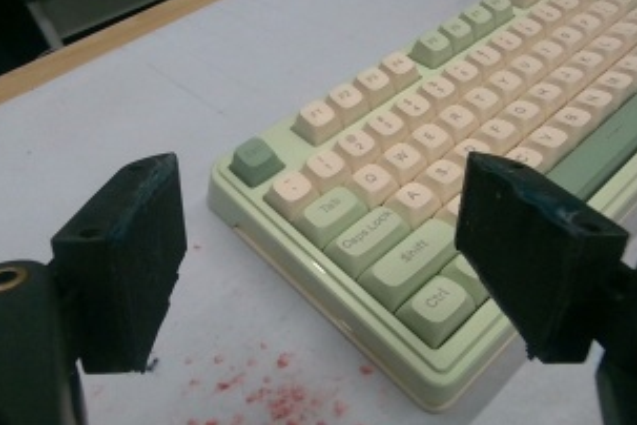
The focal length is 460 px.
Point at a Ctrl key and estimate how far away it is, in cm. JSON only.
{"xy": [434, 301], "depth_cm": 15.4}
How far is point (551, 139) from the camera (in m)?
0.196
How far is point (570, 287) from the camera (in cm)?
7.5
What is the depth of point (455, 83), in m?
0.230
